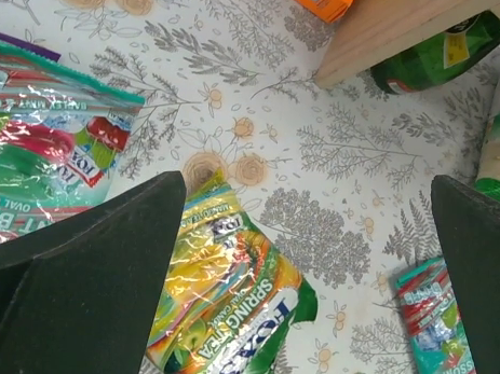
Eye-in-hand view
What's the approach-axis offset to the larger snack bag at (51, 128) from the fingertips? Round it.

approximately 4 in

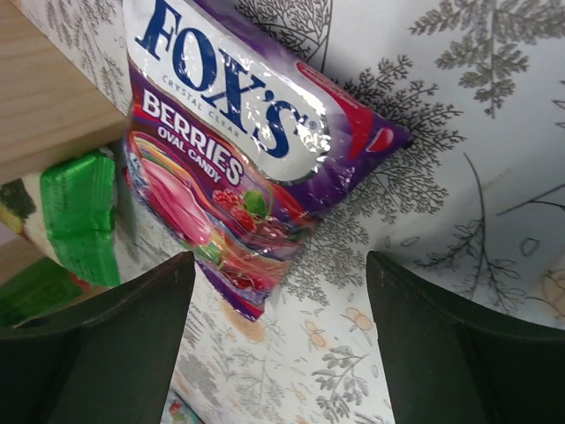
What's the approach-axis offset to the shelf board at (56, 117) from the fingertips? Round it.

approximately 4 in

